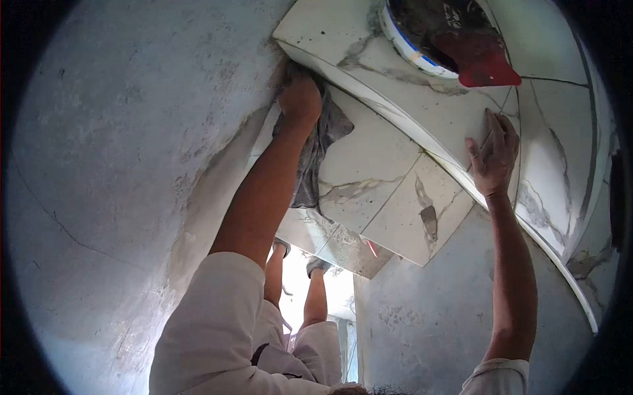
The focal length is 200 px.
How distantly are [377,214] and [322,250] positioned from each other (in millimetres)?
391

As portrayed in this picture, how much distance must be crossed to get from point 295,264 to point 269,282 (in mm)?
1527

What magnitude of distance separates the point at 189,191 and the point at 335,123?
320mm

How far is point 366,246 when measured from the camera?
2.711 ft

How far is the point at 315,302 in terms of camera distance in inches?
34.39

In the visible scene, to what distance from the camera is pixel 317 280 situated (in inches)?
39.39

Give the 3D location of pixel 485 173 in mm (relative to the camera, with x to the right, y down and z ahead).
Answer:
(274, -45, 242)

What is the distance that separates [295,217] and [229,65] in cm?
67.3

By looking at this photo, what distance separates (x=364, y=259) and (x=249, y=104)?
0.770 m

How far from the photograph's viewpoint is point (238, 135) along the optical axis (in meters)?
0.347

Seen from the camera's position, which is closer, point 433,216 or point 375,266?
point 433,216

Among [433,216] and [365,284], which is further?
[365,284]

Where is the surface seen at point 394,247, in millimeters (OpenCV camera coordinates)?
(244, 143, 588)

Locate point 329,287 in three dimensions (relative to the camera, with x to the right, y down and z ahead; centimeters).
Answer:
(18.6, 121.0, 267.0)

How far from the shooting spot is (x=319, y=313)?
81.2 centimetres

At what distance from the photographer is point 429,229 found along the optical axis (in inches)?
21.63

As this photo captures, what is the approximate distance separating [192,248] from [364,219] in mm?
443

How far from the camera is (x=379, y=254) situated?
84.0 cm

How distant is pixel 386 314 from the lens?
2.216 ft

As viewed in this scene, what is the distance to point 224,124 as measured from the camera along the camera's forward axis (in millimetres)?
269
